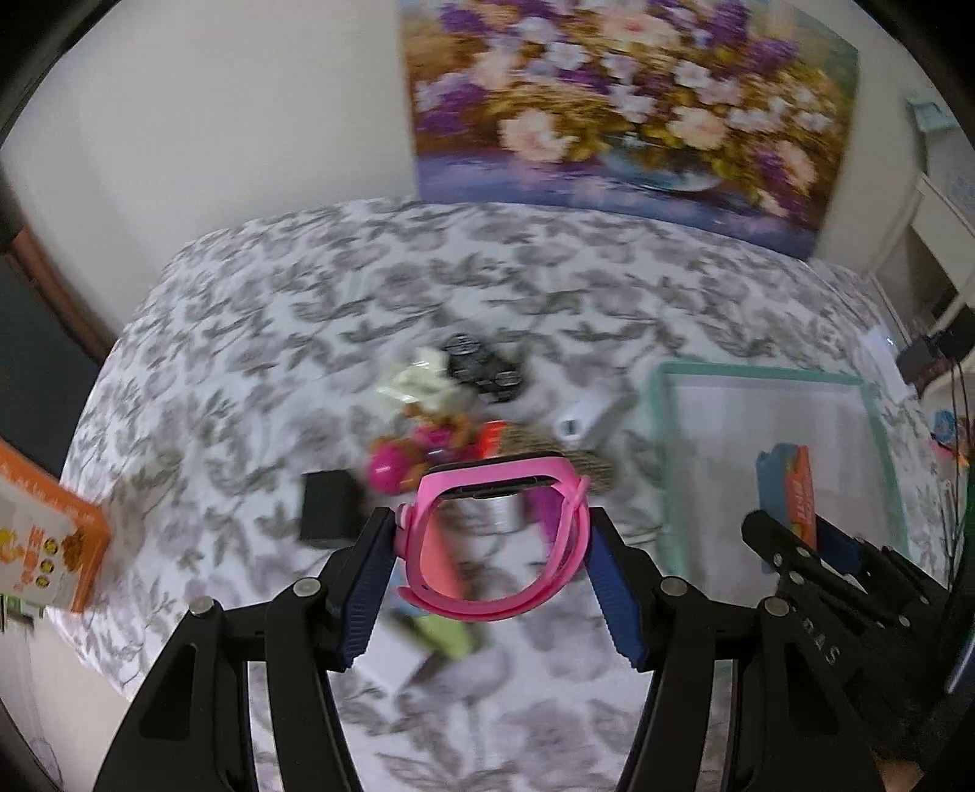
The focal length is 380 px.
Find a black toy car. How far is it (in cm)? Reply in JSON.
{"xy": [482, 366], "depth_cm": 28.0}
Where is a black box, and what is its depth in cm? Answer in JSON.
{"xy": [328, 506], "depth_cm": 23.1}
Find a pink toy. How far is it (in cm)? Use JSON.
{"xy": [397, 463], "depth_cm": 23.5}
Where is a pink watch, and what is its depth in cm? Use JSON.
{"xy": [497, 537], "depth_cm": 24.5}
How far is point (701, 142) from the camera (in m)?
0.306
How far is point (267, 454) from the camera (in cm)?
27.9
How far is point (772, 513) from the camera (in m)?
0.145
